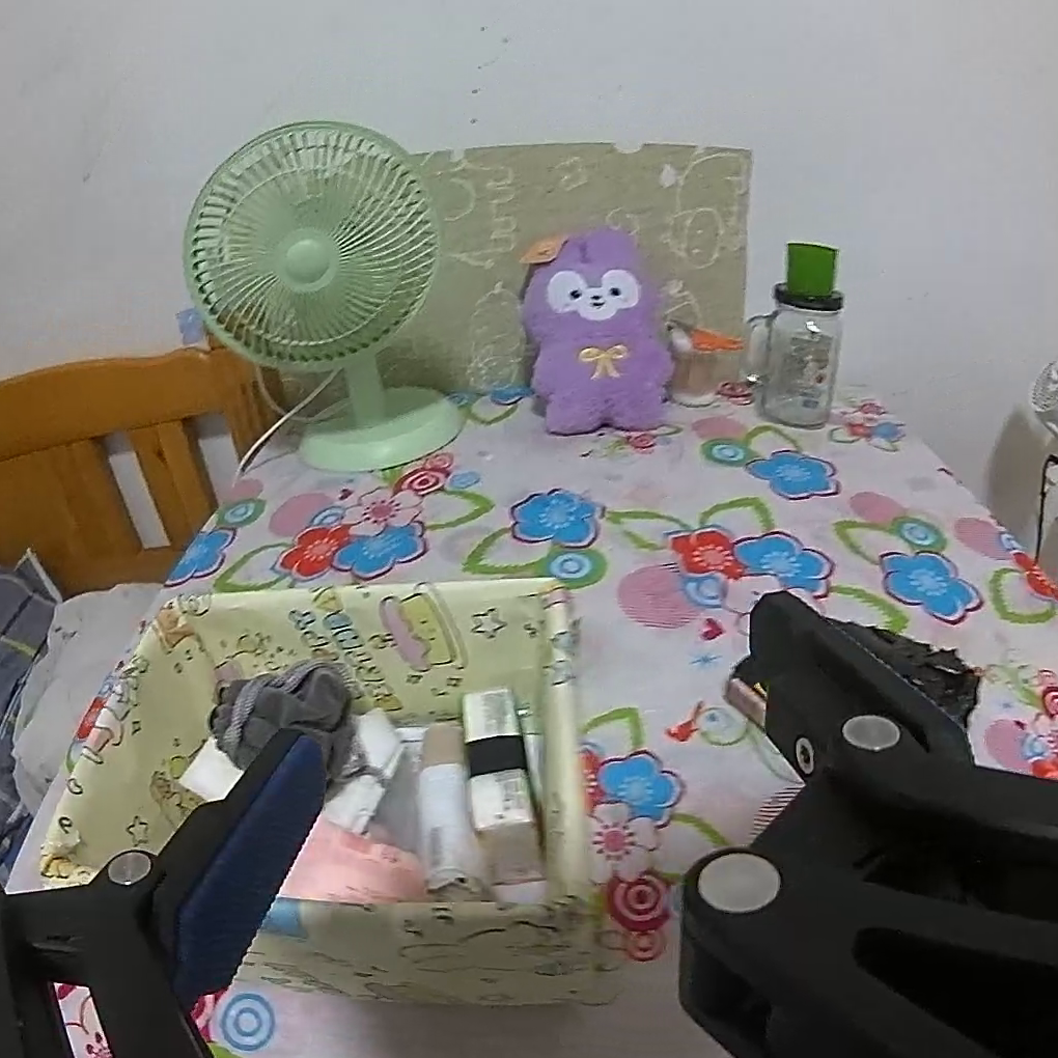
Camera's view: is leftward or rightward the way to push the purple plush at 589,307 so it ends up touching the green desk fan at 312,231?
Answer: leftward
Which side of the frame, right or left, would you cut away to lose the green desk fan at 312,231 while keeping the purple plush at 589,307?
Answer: left
